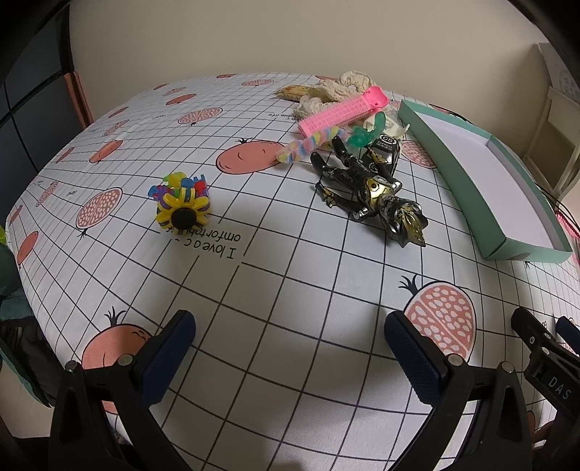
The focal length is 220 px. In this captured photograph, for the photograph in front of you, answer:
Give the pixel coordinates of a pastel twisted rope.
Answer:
(308, 143)

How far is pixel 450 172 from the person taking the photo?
177 millimetres

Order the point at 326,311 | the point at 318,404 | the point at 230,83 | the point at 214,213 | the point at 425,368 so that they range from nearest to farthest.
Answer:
the point at 425,368 → the point at 318,404 → the point at 326,311 → the point at 214,213 → the point at 230,83

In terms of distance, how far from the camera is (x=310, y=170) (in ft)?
0.613

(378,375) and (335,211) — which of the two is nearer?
(378,375)

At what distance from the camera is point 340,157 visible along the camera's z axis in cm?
16.2

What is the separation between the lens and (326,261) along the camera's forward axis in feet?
0.443

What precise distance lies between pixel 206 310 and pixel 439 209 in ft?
0.655

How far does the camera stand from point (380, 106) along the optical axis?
0.188m

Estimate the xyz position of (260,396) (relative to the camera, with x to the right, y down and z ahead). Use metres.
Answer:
(-0.014, 0.071, 0.091)

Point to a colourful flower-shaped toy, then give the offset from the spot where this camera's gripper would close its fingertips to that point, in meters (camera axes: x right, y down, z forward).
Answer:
(183, 200), offset (-0.064, -0.064, -0.008)

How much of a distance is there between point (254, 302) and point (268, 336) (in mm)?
21

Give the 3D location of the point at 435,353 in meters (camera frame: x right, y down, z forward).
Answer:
(0.057, 0.040, 0.065)

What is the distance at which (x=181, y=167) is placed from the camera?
19.7 centimetres

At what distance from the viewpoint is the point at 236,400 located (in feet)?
0.291

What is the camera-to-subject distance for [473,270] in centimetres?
12.8

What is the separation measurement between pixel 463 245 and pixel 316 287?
13.2 cm

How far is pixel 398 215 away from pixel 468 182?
11.3 cm

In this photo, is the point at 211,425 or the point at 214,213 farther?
the point at 214,213

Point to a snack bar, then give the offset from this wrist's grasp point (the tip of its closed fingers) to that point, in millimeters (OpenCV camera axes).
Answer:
(295, 92), offset (11, -276, 151)

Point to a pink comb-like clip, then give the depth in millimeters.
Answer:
(340, 111), 195 millimeters
